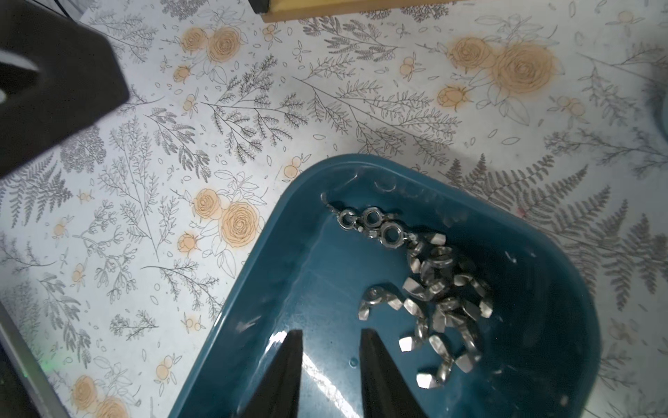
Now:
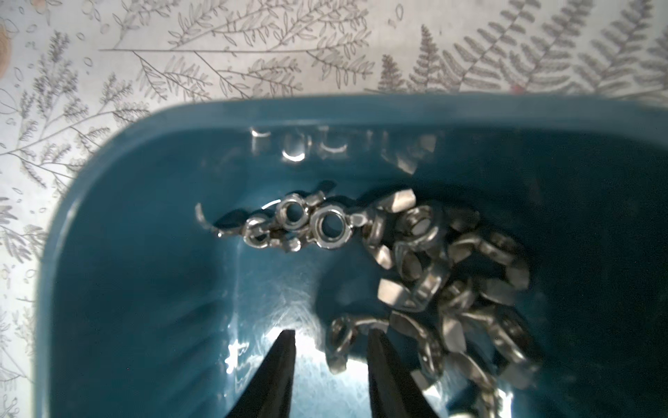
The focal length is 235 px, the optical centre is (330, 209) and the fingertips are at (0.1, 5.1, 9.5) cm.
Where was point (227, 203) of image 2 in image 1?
[337, 196]
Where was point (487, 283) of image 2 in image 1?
[467, 302]
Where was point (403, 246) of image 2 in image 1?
[429, 262]
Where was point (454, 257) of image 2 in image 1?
[455, 282]
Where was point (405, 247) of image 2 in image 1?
[430, 263]
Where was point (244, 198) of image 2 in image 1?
[346, 197]
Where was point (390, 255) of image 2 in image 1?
[419, 265]
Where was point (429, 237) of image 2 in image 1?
[446, 262]
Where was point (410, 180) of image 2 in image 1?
[446, 230]
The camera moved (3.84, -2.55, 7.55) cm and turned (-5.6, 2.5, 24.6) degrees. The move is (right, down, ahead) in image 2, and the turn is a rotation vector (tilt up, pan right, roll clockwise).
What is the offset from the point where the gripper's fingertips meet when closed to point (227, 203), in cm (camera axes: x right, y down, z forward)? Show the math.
Match in image 1: (337, 196)
Lens distortion: small
Corrected for the turn = (337, 196) rotated by (5.6, -2.5, -24.6) degrees = (316, 174)
Shift in x = 316 - 227 = 89 px
Pixels from centre = 316 - 330 = -14 px
Depth = (focal length * move right - pixels from centre * move ahead) / shift = (235 * 3.84 - (-14) * 7.55) / 89 = (902.4 - (-105.7)) / 89 = 1008.1 / 89 = 11.3 cm
Right of the camera = (x - centre x) * depth / focal length = (227 - 330) * 11.3 / 235 = -5.0 cm
Down from the camera = (y - centre y) * depth / focal length = (203 - 209) * 11.3 / 235 = -0.3 cm
From the fingertips = (right, down, depth) - fingertips = (-5.0, -0.3, 11.3) - (0.1, 5.1, 9.5) = (-5.1, -5.4, 1.8) cm
If I closed now, would that point be between the fingertips? no
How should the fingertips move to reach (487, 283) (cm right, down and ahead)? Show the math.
Match in image 1: (467, 302)
Lens distortion: small
Corrected for the turn = (467, 302) rotated by (5.6, -2.5, -24.6) degrees = (471, 216)
Shift in y = 216 - 283 = -67 px
Pixels from centre = 216 - 209 = 7 px
Depth = (focal length * move down - pixels from centre * move ahead) / shift = (235 * (-2.55) - 7 * 7.55) / (-67) = (-599.25 - 52.85) / (-67) = -652.1 / (-67) = 9.7 cm
Right of the camera: about 6.5 cm
Down from the camera: about 2.9 cm
From the fingertips = (right, down, depth) - fingertips = (6.5, 2.9, 9.7) - (0.1, 5.1, 9.5) = (6.4, -2.2, 0.2) cm
If I closed now, would that point be between the fingertips? no
